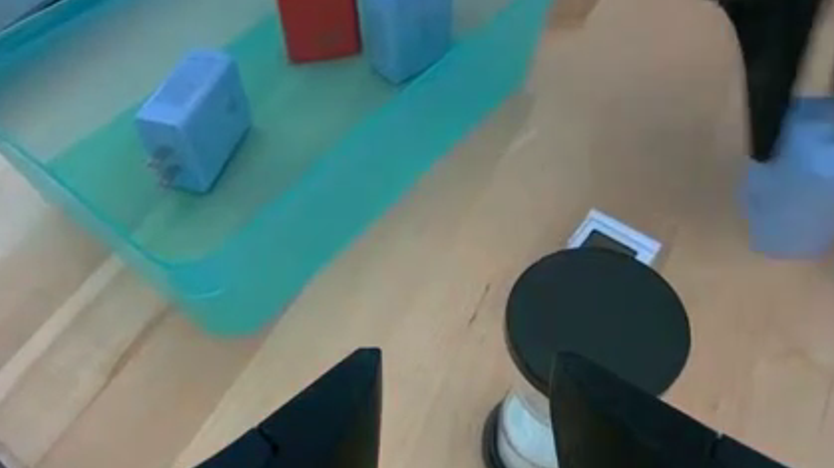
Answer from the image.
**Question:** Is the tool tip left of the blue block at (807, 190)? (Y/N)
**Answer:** Y

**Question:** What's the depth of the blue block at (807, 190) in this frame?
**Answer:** 26.4 centimetres

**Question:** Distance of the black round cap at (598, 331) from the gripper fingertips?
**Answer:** 6.4 centimetres

